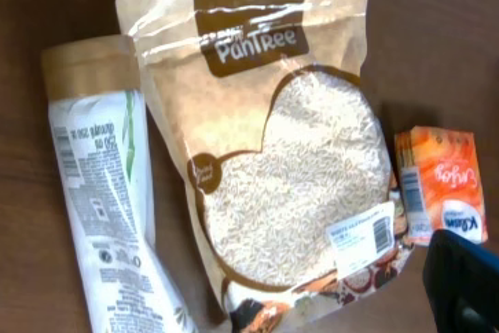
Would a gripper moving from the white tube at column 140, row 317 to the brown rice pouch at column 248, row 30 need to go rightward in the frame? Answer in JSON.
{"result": "yes"}
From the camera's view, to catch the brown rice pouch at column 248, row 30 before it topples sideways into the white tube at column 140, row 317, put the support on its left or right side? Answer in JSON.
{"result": "left"}
